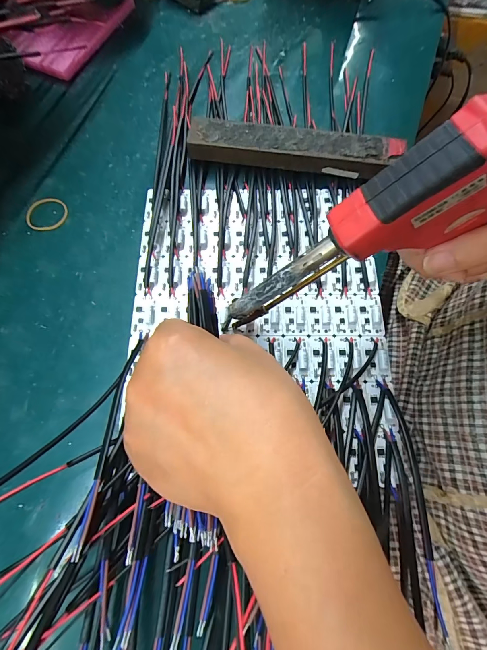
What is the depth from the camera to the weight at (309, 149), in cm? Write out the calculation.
Opposite edges: (187, 135), (398, 157)
Physical span across the view ≈ 19.2 cm
Apparent span = √((398 − 187)² + (157 − 135)²) = 212 px
Focal length ≈ 310 px
Depth = focal length × physical span / apparent span = 310 × 19.2 / 212 = 28.1 cm
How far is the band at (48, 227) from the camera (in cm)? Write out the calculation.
Opposite edges: (25, 214), (68, 214)
Physical span across the view ≈ 3.8 cm
Apparent span = 68 − 25 = 43 px
Depth = focal length × physical span / apparent span = 310 × 3.8 / 43 = 27.4 cm
